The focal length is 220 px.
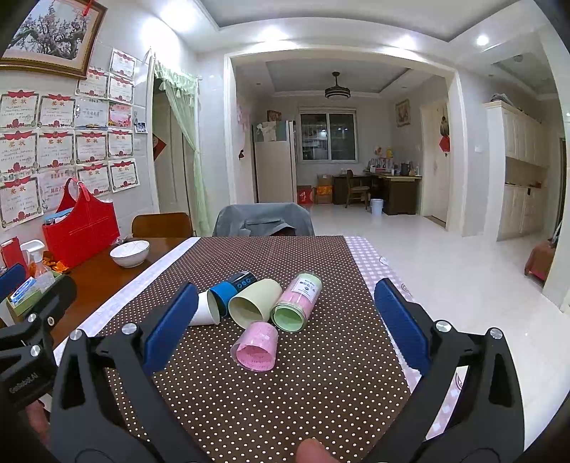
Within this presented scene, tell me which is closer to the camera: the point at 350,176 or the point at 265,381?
the point at 265,381

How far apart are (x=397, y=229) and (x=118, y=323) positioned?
133.65 inches

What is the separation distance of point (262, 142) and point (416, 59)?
2994mm

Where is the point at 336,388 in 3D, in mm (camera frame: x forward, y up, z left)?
(246, -246, -73)

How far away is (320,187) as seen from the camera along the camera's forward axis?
5014 mm

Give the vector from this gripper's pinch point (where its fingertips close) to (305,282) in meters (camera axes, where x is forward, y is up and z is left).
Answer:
(0.307, -0.091, -0.039)

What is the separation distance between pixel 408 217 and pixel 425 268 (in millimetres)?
1990

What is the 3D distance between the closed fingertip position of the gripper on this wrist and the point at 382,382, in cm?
27.4

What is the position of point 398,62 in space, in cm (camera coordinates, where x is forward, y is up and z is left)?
(207.7, 209.7, -149.0)

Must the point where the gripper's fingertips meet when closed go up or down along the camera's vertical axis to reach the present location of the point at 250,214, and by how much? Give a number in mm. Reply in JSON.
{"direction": "up", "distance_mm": 69}

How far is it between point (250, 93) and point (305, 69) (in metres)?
1.140

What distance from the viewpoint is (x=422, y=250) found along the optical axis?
7.434ft

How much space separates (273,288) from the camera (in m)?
0.430

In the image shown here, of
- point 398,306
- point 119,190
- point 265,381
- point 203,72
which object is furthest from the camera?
point 203,72

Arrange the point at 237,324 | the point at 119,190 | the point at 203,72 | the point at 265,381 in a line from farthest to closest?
1. the point at 203,72
2. the point at 119,190
3. the point at 237,324
4. the point at 265,381

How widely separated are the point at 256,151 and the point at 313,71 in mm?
1865

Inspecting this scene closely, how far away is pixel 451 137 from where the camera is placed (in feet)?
7.935

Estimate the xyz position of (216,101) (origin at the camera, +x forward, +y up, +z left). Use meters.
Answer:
(2.263, 1.420, 0.829)

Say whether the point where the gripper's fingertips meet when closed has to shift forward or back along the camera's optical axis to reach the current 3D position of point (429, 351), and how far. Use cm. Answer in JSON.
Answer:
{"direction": "back", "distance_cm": 7.2}

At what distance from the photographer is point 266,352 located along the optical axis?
11.50 inches

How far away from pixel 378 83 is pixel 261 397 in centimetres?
491.7

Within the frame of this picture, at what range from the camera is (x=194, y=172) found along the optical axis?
2.363m

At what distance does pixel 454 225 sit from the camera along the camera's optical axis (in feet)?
8.456

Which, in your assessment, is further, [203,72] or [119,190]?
[203,72]

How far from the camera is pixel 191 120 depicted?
2124 mm

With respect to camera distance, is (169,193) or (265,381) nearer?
(265,381)

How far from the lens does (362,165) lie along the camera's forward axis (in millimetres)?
4968
